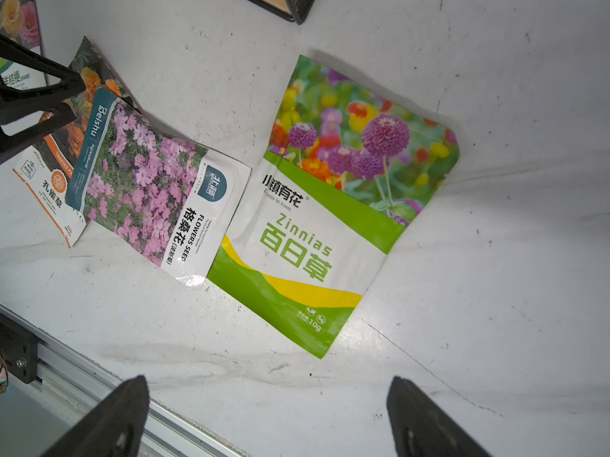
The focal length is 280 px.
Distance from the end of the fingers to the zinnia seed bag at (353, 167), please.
Estimated at 5.8 inches.
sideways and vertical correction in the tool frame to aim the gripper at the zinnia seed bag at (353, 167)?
The gripper should go 2.2 inches right and 1.6 inches up.
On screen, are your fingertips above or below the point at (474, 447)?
In the image, the fingertips are above the point at (474, 447).
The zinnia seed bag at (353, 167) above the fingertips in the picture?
Yes.
